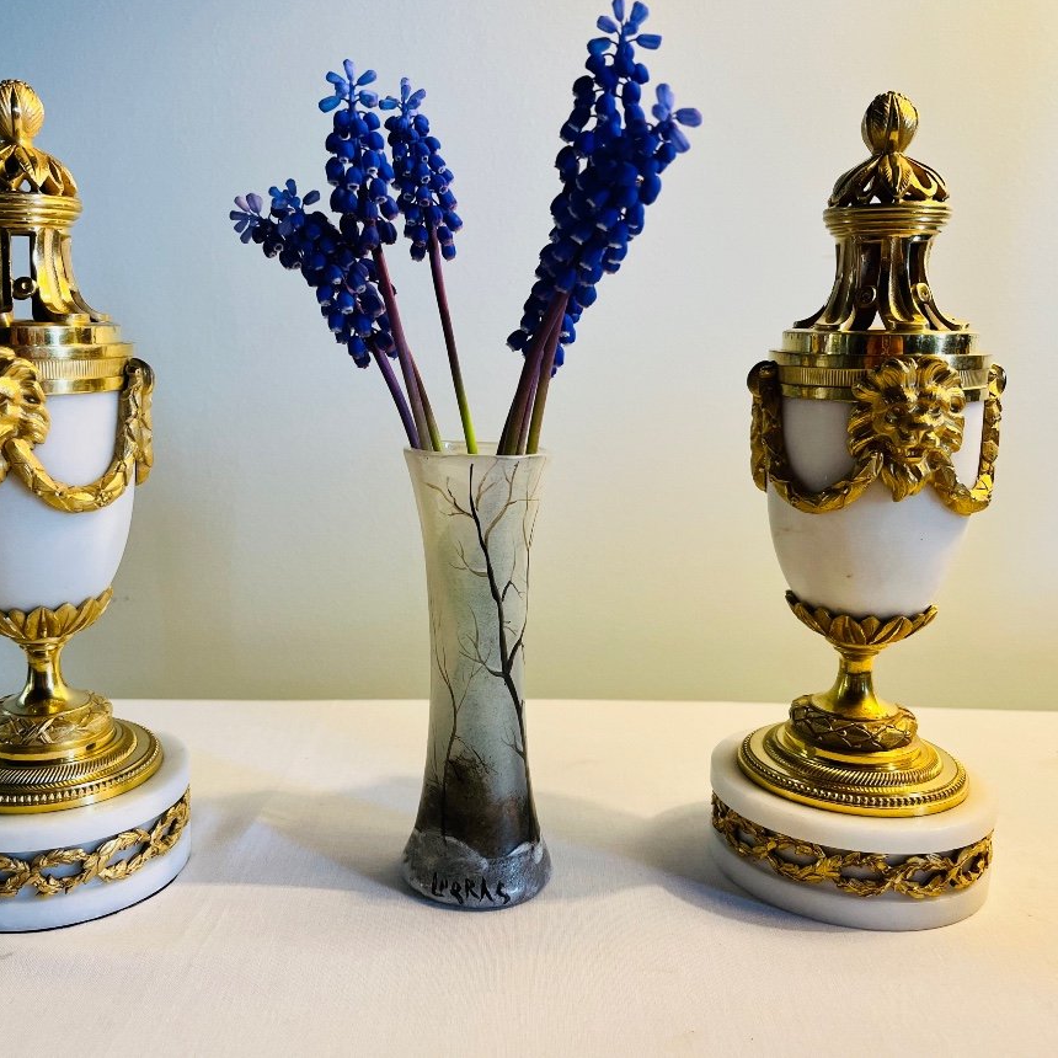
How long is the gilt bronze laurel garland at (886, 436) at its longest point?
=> 0.056 m, roughly.
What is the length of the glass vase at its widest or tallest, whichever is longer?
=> close to 0.107 m
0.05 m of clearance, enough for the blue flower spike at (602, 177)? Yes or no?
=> yes
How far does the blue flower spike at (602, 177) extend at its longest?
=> About 0.081 m, I think.
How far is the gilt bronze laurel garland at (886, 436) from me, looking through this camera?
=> It's 0.360 m away.
